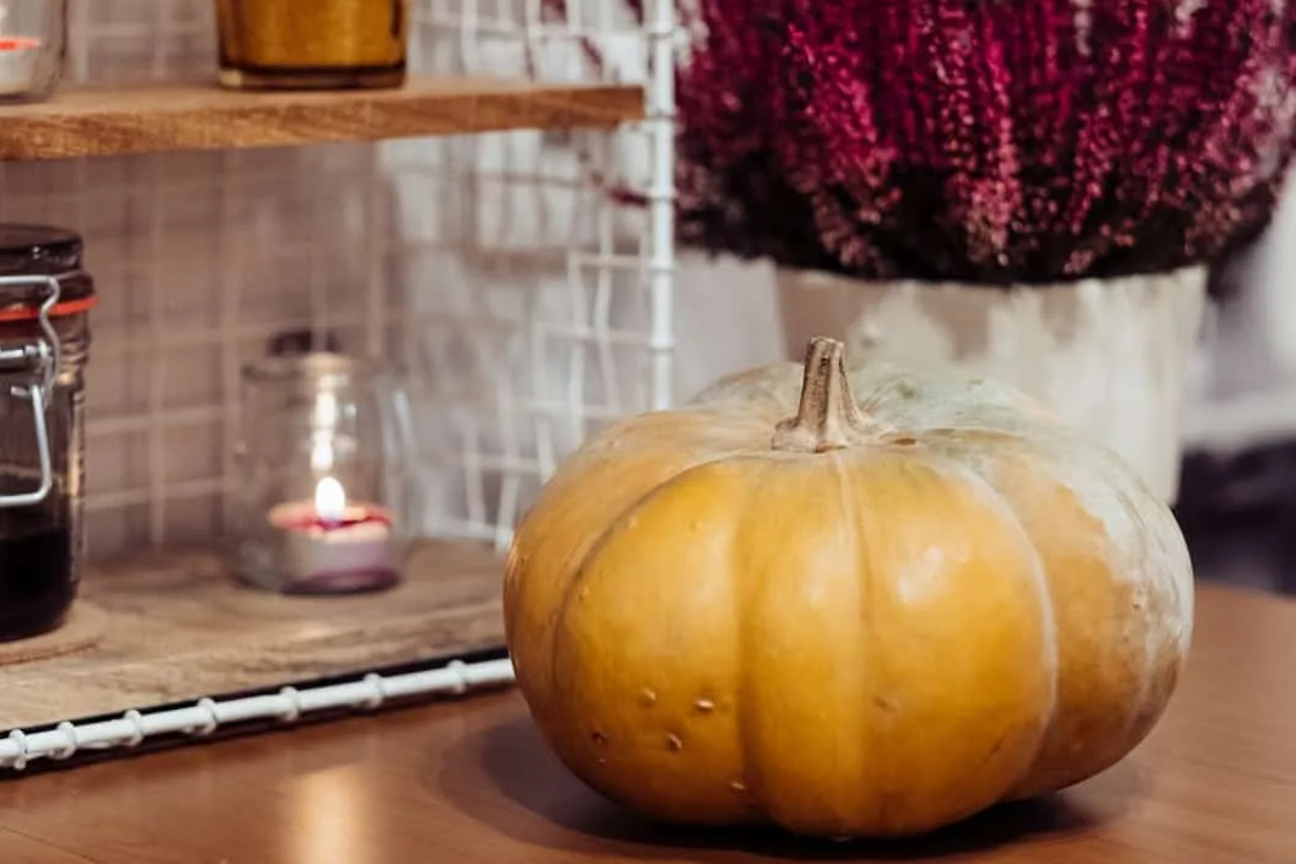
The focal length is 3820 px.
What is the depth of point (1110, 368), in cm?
143.4
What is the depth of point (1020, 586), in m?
1.154
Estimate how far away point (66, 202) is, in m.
1.477
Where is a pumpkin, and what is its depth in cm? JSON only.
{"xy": [845, 604], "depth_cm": 114.6}
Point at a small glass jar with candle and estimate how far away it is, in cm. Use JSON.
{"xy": [322, 474], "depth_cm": 147.0}
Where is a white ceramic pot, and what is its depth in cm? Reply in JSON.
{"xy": [1030, 346], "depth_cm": 141.7}
